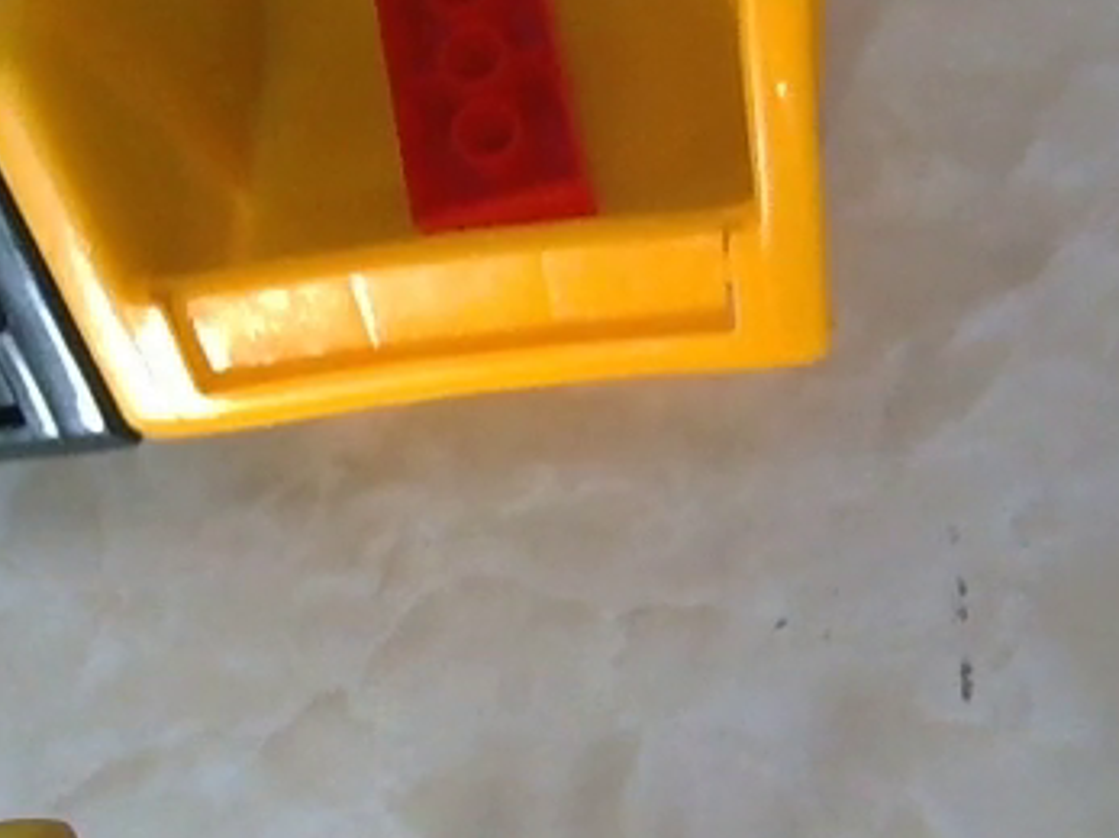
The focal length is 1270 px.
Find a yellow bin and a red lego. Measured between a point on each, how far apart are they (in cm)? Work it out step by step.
Yellow bin: pixel (782, 37), depth ≈ 17.8 cm
Red lego: pixel (478, 62), depth ≈ 23.9 cm
Offset across the image ≈ 5.5 cm
Depth offset = 23.9 - 17.8 = 6.1 cm
Total distance = √(offset across the image² + depth offset²) = √(5.5² + 6.1²) = 8.2 cm
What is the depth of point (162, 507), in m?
0.24
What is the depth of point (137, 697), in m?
0.23
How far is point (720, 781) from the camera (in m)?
0.22
